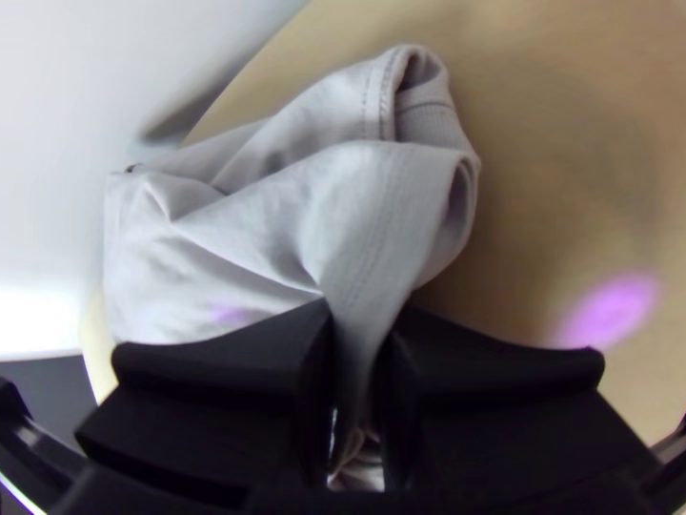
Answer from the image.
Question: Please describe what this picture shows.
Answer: The picture shows a black gripper closed around a crumpled piece of light grey fabric above a tan surface, with a purple spot of light to the right.

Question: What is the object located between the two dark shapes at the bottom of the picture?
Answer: A piece of grey fabric

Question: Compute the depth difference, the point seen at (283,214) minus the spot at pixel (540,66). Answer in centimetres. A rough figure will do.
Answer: ~4 cm

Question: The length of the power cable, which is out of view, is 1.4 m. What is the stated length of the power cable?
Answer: The power cable is stated to be 1.4 m long.

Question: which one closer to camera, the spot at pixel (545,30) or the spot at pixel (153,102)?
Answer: The spot at pixel (545,30)

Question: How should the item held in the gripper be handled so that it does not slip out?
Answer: Maintain a firm grip on the fabric

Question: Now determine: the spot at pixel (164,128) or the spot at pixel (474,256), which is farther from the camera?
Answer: The spot at pixel (164,128)

